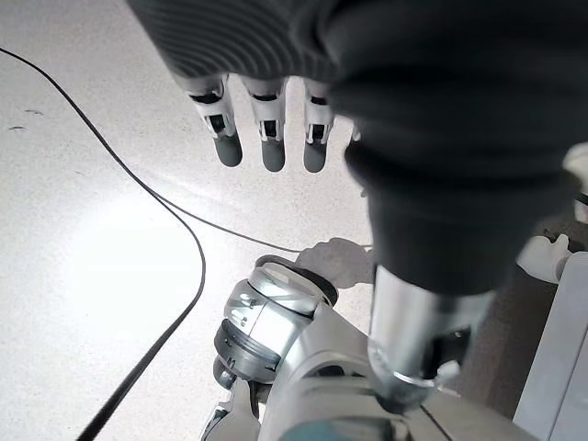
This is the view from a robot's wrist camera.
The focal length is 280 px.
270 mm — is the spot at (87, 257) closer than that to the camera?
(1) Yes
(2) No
(2) No
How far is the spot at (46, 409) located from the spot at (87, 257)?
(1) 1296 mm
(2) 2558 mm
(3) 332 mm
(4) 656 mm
(3) 332 mm
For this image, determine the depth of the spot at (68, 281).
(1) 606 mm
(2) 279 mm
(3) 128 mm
(1) 606 mm
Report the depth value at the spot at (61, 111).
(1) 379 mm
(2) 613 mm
(2) 613 mm
